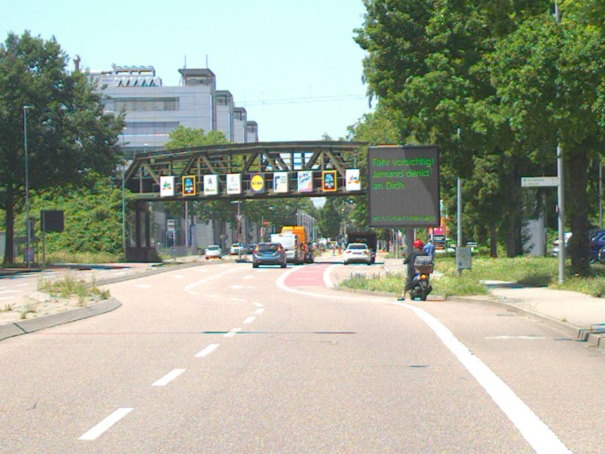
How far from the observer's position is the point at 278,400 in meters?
21.2

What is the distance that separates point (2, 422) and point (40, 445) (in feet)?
6.61

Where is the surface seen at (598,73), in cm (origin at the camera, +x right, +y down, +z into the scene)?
(670, -346, 5271)

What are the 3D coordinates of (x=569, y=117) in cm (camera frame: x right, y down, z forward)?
(603, -245, 5256)

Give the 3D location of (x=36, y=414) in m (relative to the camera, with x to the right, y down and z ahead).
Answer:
(-2.20, 1.53, 19.33)

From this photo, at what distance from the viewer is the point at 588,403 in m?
21.3

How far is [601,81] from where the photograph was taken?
52226 mm

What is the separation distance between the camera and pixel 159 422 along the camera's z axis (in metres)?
18.7

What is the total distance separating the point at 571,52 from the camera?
52602 mm

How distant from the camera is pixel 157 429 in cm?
1803

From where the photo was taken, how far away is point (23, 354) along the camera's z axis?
28.8 metres

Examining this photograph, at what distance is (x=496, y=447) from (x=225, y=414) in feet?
11.5

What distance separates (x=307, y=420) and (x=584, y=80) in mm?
33984

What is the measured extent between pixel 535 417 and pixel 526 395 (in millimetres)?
2618

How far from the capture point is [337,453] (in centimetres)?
1631

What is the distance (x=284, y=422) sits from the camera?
18.7 meters
